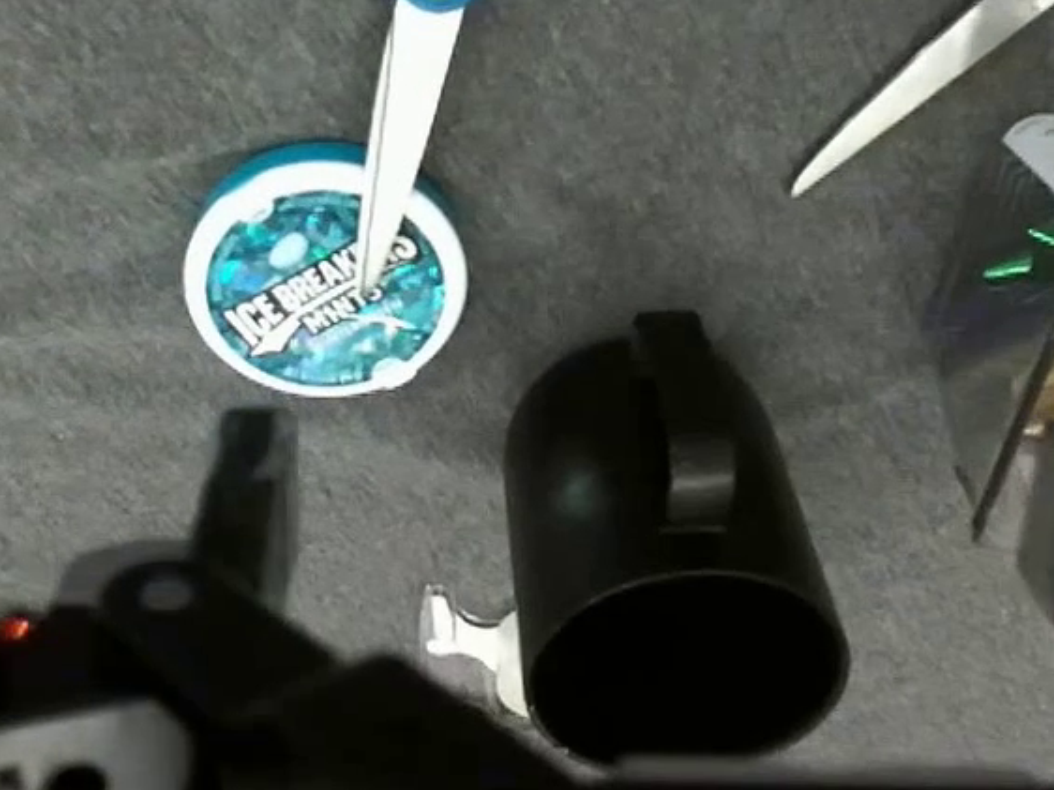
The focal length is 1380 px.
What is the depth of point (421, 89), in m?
0.345
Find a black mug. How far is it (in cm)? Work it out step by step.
Pixel: (662, 477)
Edge pixels: (511, 561), (803, 519)
Size in the image = √((803 - 511)² + (561 - 519)²) = 295 px
Physical size ≈ 7.8 cm
Depth = focal length × physical size / size in the image = 1380 × 7.8 / 295 = 36.5 cm
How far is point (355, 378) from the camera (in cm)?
40.9
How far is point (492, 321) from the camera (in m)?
0.414
